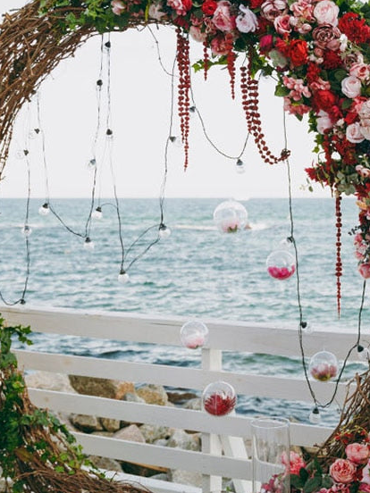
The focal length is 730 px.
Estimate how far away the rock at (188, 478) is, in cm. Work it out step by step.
Edges: (171, 474), (202, 481)
True size ~ 19.3 cm
Size in pixels = sqrt((202 - 171)**2 + (481 - 474)**2) = 32 px
Distance = focal length * true size / size in pixels = 730 * 19.3 / 32 = 440.3 cm
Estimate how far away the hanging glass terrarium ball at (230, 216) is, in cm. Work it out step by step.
Edges: (213, 216), (248, 216)
True size ~ 11.8 cm
Size in pixels = 248 - 213 = 35 px
Distance = focal length * true size / size in pixels = 730 * 11.8 / 35 = 246.1 cm
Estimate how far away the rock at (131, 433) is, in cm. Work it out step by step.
Edges: (113, 436), (146, 442)
True size ~ 23.5 cm
Size in pixels = sqrt((146 - 113)**2 + (442 - 436)**2) = 34 px
Distance = focal length * true size / size in pixels = 730 * 23.5 / 34 = 504.6 cm
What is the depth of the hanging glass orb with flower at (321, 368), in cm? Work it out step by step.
Edges: (323, 350), (323, 381)
True size ~ 9.4 cm
Size in pixels = 381 - 350 = 31 px
Distance = focal length * true size / size in pixels = 730 * 9.4 / 31 = 221.4 cm
